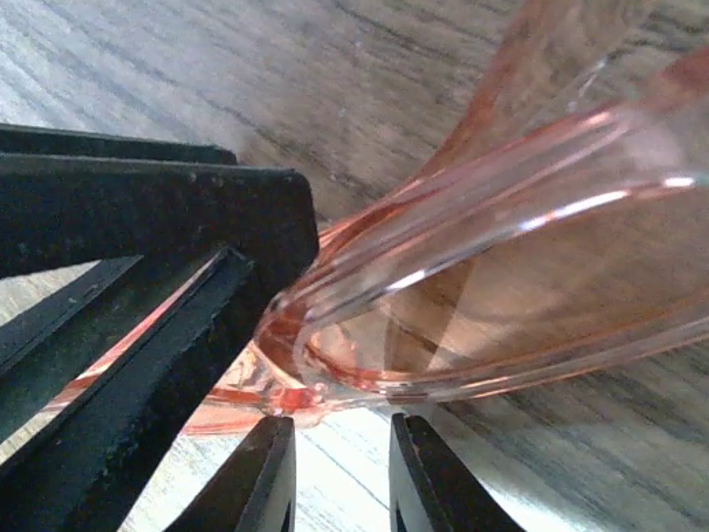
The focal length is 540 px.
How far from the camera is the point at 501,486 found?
0.094m

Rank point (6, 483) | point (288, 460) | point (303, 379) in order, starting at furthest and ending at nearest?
1. point (303, 379)
2. point (288, 460)
3. point (6, 483)

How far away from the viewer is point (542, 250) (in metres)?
0.077

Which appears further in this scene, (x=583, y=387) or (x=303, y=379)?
(x=303, y=379)

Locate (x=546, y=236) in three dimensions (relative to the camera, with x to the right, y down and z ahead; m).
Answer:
(0.027, -0.004, 0.076)

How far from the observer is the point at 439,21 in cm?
7.3

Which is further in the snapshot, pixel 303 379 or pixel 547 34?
pixel 303 379

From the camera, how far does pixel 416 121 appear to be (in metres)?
0.080

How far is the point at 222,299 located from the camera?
7.4cm

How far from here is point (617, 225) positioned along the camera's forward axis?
0.071 metres

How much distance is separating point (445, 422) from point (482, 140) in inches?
1.97

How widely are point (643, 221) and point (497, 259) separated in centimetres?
2.0

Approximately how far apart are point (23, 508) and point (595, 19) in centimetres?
8.9

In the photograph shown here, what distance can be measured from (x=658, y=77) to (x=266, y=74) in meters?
0.059

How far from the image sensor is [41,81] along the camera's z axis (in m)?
0.126

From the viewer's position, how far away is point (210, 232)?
0.223 feet

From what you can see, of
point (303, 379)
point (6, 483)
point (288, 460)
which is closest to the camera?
point (6, 483)

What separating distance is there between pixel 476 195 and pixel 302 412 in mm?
58

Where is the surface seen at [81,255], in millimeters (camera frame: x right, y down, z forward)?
(-29, -1, 55)

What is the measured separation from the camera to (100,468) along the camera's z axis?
62mm

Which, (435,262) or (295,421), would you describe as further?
(295,421)

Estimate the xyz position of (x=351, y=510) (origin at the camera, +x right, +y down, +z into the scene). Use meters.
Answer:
(-0.001, 0.054, 0.118)
